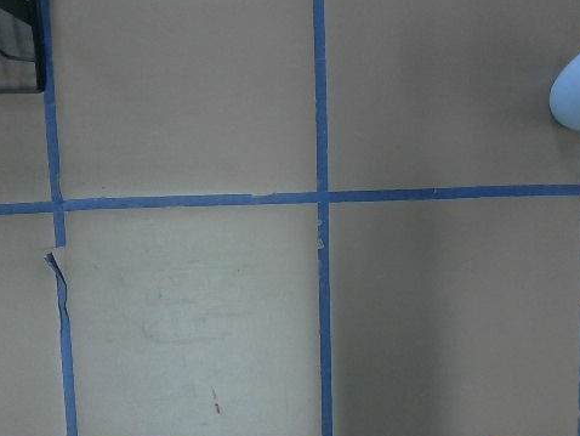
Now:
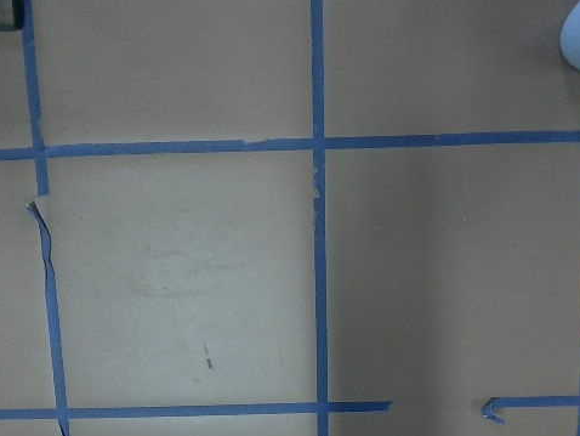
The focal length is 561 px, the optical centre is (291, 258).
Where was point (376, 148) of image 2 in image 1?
[377, 202]
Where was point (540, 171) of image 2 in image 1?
[534, 223]
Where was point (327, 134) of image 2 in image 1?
[330, 188]
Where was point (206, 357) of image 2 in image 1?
[215, 402]
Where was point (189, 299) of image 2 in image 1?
[199, 345]
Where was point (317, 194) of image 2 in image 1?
[321, 245]
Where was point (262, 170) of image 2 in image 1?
[269, 222]
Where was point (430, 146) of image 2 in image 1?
[428, 199]
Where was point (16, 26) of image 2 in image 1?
[38, 88]
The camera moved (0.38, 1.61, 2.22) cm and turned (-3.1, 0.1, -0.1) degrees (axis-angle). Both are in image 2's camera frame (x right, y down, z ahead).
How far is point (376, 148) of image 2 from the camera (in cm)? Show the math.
Match in image 1: (377, 202)
Lens distortion: small
Without the rotation = (377, 202) rotated by (3.1, -0.1, 0.1) degrees = (377, 171)
Shift in y = 171 − 148 = 23 px
Pixels from centre = 171 − 258 = -87 px
Depth = (focal length × move down − pixels from centre × move ahead) / shift = (561 × 1.61 − (-87) × 2.22) / 23 = (903.21 − (-193.14)) / 23 = 1096.35 / 23 = 47.7 cm
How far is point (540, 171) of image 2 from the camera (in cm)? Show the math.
Match in image 1: (534, 223)
Lens distortion: small
Without the rotation = (534, 223) rotated by (3.1, -0.1, 0.1) degrees = (534, 193)
Shift in y = 193 − 171 = 22 px
Pixels from centre = 193 − 258 = -65 px
Depth = (focal length × move down − pixels from centre × move ahead) / shift = (561 × 1.61 − (-65) × 2.22) / 22 = (903.21 − (-144.3)) / 22 = 1047.51 / 22 = 47.6 cm
